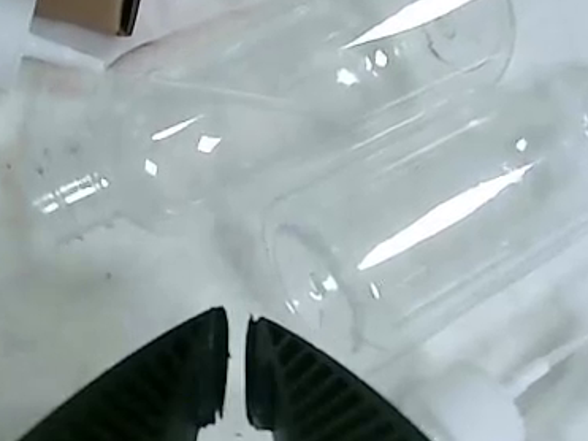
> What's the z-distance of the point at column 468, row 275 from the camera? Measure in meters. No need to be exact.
0.19 meters
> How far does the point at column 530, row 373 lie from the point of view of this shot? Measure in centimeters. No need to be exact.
19 centimeters
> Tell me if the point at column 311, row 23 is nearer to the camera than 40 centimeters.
yes
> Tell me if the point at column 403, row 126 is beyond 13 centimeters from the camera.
yes
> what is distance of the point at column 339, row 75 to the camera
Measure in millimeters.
204 millimeters
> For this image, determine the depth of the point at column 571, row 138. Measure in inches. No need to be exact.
9 inches
